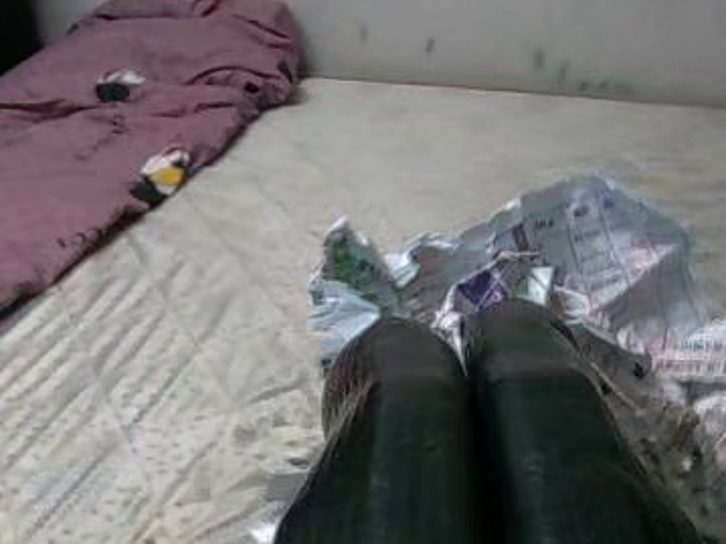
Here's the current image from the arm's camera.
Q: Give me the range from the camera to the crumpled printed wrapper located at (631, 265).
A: 133 mm
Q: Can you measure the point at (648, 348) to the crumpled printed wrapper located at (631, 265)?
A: 14 mm
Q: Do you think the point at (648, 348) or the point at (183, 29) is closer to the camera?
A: the point at (648, 348)
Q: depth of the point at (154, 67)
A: 1296 mm
